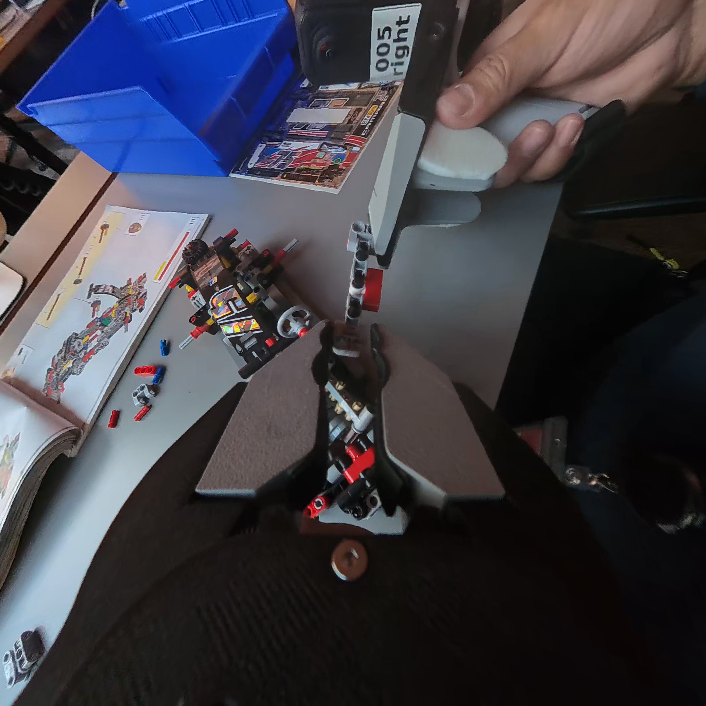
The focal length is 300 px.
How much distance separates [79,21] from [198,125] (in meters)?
1.69

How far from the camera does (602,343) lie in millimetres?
230

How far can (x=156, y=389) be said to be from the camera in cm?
26.5

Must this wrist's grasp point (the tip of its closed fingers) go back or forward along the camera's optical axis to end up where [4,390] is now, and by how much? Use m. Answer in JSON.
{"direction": "forward", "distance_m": 0.149}

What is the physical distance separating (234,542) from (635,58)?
0.26 m

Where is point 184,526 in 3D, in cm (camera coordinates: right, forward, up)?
(-3.3, 5.8, -3.4)

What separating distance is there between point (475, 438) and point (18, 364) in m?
0.49

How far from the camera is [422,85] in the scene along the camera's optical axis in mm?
138

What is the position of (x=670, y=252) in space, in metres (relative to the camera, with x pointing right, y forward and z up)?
(0.853, 0.796, 0.271)

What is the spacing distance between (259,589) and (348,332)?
0.11 m

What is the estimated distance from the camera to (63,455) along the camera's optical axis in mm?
273

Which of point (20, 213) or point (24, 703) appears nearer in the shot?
point (24, 703)

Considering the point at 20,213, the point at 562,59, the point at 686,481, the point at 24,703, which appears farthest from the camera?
the point at 20,213

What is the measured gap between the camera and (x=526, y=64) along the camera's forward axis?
5.54 inches

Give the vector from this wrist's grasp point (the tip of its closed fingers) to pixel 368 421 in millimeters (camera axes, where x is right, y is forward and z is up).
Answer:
(9, 7, -52)

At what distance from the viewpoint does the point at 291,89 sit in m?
0.37

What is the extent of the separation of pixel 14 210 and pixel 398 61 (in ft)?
6.77

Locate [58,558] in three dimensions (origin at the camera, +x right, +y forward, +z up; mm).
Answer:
(-233, 234, -163)

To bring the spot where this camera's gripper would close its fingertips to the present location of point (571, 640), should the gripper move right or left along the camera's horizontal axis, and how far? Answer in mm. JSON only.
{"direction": "right", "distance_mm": 31}

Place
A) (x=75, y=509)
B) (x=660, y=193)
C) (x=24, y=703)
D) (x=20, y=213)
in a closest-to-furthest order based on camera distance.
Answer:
(x=24, y=703)
(x=660, y=193)
(x=75, y=509)
(x=20, y=213)

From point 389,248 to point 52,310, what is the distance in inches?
17.11

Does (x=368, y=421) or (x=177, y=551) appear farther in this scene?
(x=368, y=421)

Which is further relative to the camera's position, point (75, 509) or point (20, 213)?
point (20, 213)

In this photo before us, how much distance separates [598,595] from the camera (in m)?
0.05

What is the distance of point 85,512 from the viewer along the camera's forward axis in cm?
24.2

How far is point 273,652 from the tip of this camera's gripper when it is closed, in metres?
0.12

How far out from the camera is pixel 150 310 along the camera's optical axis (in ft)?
0.98
